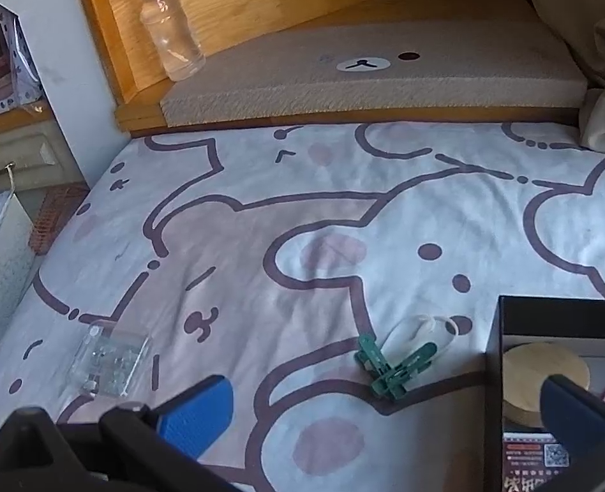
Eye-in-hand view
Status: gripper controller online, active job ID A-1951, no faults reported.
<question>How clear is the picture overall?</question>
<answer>It is a little soft and grainy, but the main objects are easy to make out.</answer>
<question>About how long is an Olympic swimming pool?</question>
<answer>50 metres</answer>
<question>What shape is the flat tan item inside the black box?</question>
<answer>Round</answer>
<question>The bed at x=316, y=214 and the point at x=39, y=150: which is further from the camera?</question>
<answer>the point at x=39, y=150</answer>
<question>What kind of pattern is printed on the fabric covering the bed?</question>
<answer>Cartoon bears</answer>
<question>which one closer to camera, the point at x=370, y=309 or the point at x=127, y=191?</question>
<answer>the point at x=370, y=309</answer>
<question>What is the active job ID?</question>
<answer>A-1951</answer>
